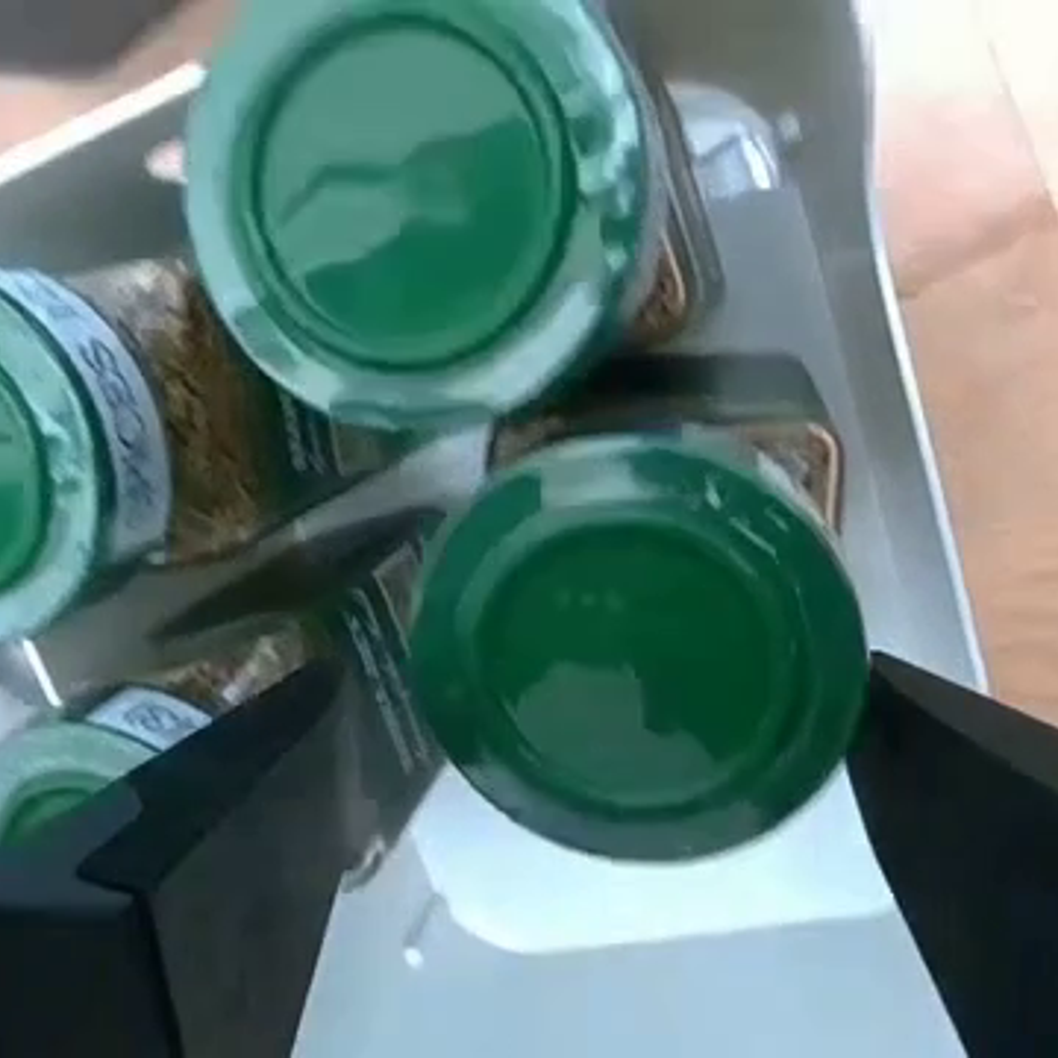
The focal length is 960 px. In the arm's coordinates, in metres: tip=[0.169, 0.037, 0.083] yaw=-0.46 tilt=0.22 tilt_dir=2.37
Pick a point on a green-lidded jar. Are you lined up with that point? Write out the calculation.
Green-lidded jar: at (430, 174)
Going straight down, the gripper lands at: (589, 705)
Offset right in the image ≈ -0.013 m
Offset up in the image ≈ 0.056 m
Image right, in the arm's axes = (cos(yaw), sin(yaw)) = (cos(-0.46), sin(-0.46)) = (0.896, -0.444)
Image up, in the arm's axes = (-sin(yaw), cos(yaw)) = (0.444, 0.896)
Move = offset right × image right + offset up × image up = -0.013 × (0.896, -0.444) + 0.056 × (0.444, 0.896) = (0.013, 0.056) m
Target = tip + move = (0.169, 0.037) + (0.013, 0.056) = (0.182, 0.093) m
Length of the move = √(0.013² + 0.056²) = 0.057 m
Lined up (within 0.02 m)? 0.057 ≥ 0.02, so no
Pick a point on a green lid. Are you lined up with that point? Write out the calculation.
Green lid: at (642, 642)
Going straight down, the gripper lands at: (589, 705)
Offset right in the image ≈ 0.007 m
Offset up in the image ≈ 0.017 m
Image right, in the arm's axes = (cos(yaw), sin(yaw)) = (cos(-0.46), sin(-0.46)) = (0.896, -0.444)
Image up, in the arm's axes = (-sin(yaw), cos(yaw)) = (0.444, 0.896)
Move = offset right × image right + offset up × image up = 0.007 × (0.896, -0.444) + 0.017 × (0.444, 0.896) = (0.014, 0.012) m
Target = tip + move = (0.169, 0.037) + (0.014, 0.012) = (0.183, 0.049) m
Length of the move = √(0.014² + 0.012²) = 0.018 m
Lined up (within 0.02 m)? 0.018 < 0.02, so yes
